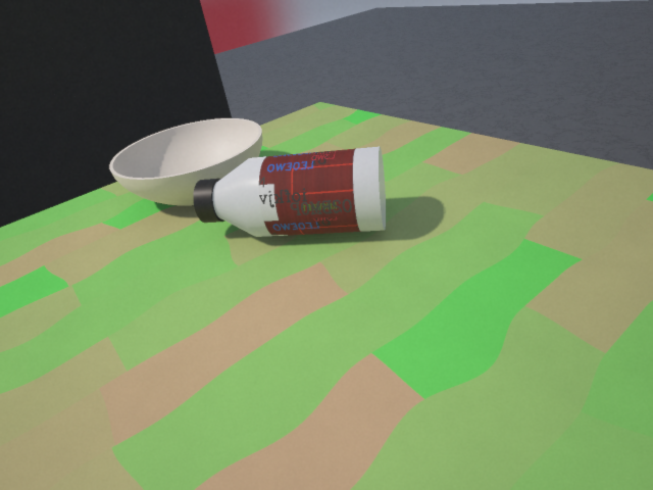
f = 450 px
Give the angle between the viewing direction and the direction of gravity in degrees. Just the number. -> 57
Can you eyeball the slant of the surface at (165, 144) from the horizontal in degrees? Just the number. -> 67
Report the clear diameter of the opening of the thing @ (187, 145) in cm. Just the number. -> 12
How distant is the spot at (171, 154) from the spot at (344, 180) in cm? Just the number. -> 23
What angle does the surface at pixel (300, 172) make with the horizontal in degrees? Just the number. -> 31
